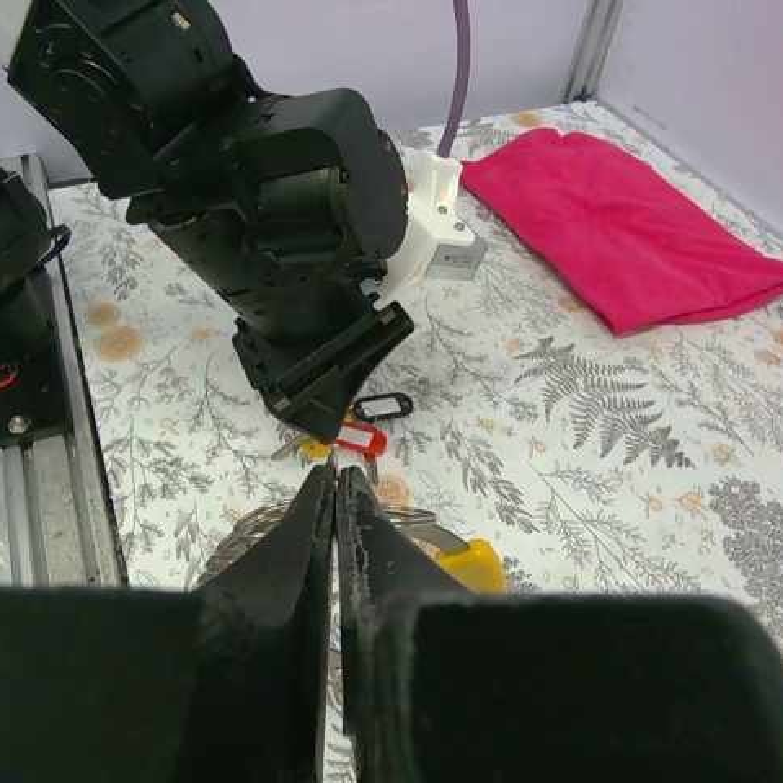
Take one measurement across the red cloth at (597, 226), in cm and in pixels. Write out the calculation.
Actual span ≈ 29.5 cm
Edge pixels: (490, 155), (730, 315)
Span in the image = √((730 - 490)² + (315 - 155)²) = 288 px
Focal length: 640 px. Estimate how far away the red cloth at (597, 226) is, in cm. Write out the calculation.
Depth = focal length × actual span / span in the image = 640 × 29.5 / 288 = 65.6 cm
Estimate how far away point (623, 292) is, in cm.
56.9
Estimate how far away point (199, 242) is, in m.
0.296
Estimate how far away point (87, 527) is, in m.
0.420
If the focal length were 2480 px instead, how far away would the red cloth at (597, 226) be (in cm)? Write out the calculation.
Depth = focal length × actual span / span in the image = 2480 × 29.5 / 288 = 254.0 cm
